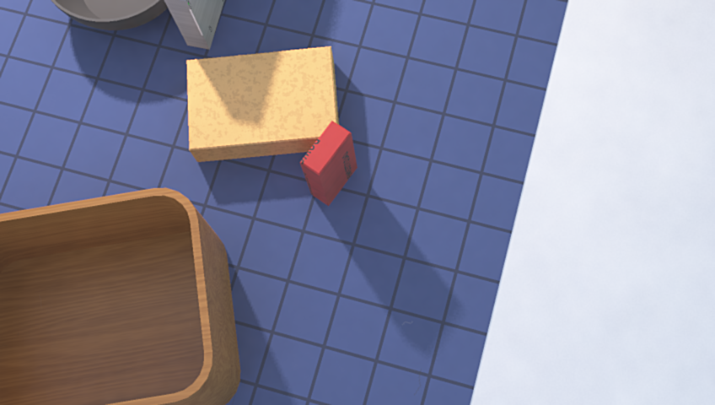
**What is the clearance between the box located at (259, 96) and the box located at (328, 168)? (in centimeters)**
0.5 cm

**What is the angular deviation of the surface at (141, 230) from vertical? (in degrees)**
0 degrees

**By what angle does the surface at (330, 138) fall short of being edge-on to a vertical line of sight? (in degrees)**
90 degrees

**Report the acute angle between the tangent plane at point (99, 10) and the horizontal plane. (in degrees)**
1 degree

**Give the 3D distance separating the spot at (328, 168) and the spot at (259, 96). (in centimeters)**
7.9 cm

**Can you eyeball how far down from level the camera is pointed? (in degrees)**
73 degrees

